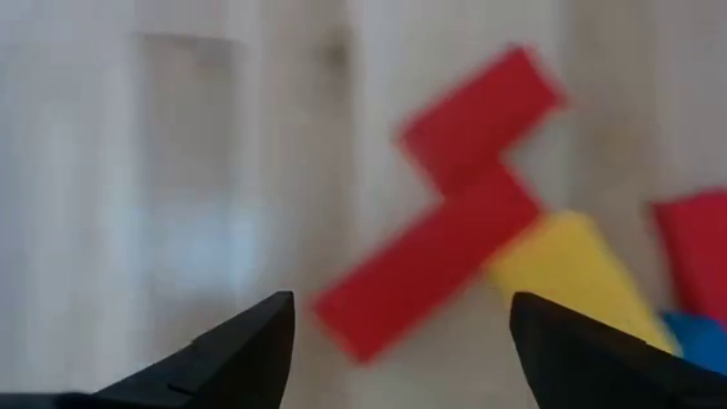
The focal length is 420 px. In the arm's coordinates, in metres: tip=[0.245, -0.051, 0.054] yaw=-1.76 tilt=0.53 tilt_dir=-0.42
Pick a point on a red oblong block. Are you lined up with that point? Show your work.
Red oblong block: pixel (713, 223)
Going straight down, the gripper lands at: (383, 308)
Gap right in the image ≈ 0.133 m
Gap up in the image ≈ 0.032 m
Image right, in the arm's axes = (cos(yaw), sin(yaw)) = (cos(-1.76), sin(-1.76)) = (-0.188, -0.982)
Image up, in the arm's axes = (-sin(yaw), cos(yaw)) = (0.982, -0.188)
Move = gap right × image right + gap up × image up = 0.133 × (-0.188, -0.982) + 0.032 × (0.982, -0.188) = (0.006, -0.137) m
Target = tip + move = (0.245, -0.051) + (0.006, -0.137) = (0.251, -0.188) m
Length of the move = √(0.006² + (-0.137)²) = 0.137 m
Lined up (within 0.02 m)? 0.137 ≥ 0.02, so no
